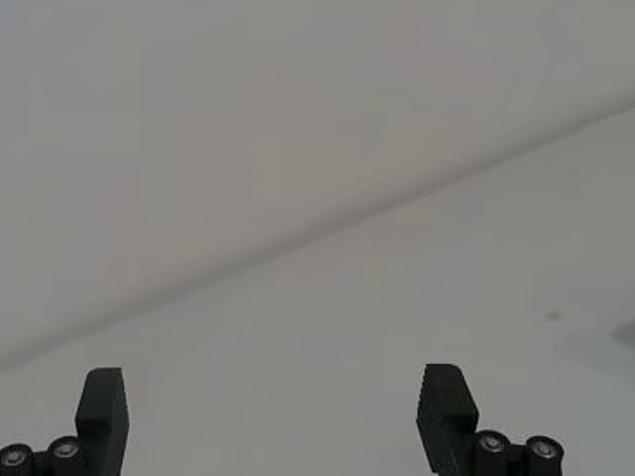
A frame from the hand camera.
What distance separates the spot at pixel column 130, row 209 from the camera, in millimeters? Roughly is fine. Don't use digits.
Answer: Three hundred sixty-one millimetres.
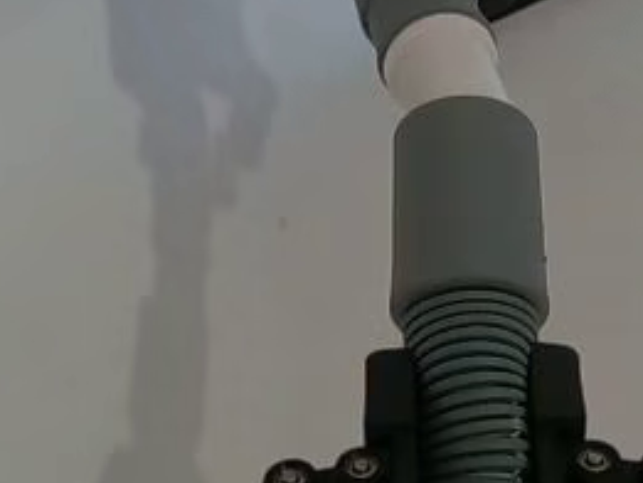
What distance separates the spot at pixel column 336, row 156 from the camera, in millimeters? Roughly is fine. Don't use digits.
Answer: Four hundred thirty-six millimetres.
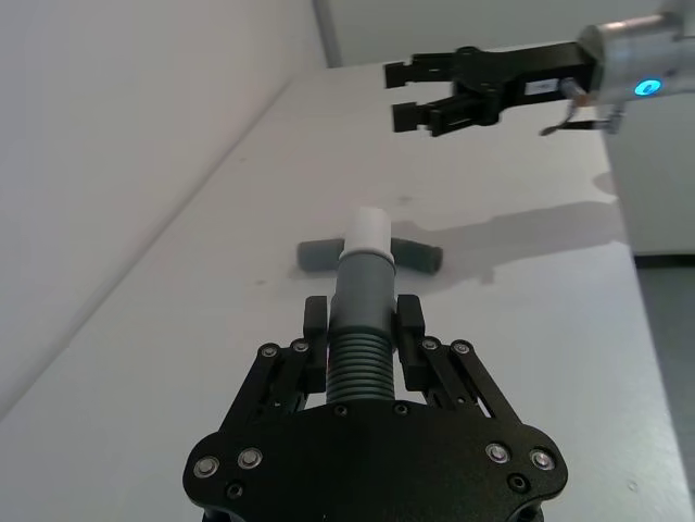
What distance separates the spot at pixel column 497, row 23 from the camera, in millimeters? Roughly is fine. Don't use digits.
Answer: Eight hundred forty-four millimetres.
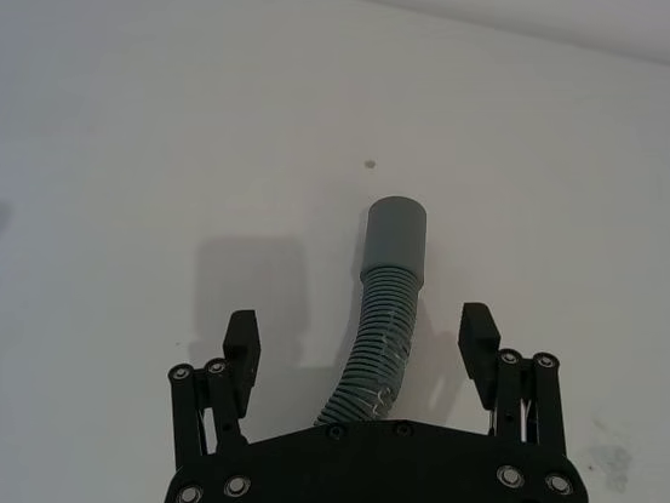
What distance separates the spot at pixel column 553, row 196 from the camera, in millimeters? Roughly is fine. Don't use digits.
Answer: Two hundred fifty-four millimetres.
